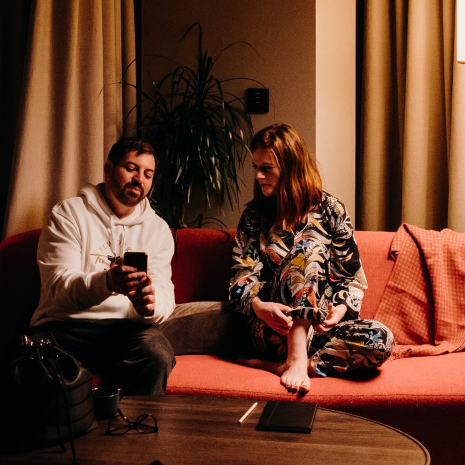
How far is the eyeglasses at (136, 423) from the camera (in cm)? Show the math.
Endpoints: (107, 422), (158, 422)
Real size ≈ 10.2 cm
Size in the image = 158 − 107 = 51 px
Focal length ≈ 720 px
Distance from the camera = focal length × real size ÷ size in the image = 720 × 10.2 ÷ 51 = 144.0 cm
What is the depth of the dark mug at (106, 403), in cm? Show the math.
Endpoints: (106, 387), (106, 419)
Real size ≈ 6.7 cm
Size in the image = 419 − 387 = 32 px
Distance from the camera = focal length × real size ÷ size in the image = 720 × 6.7 ÷ 32 = 150.8 cm
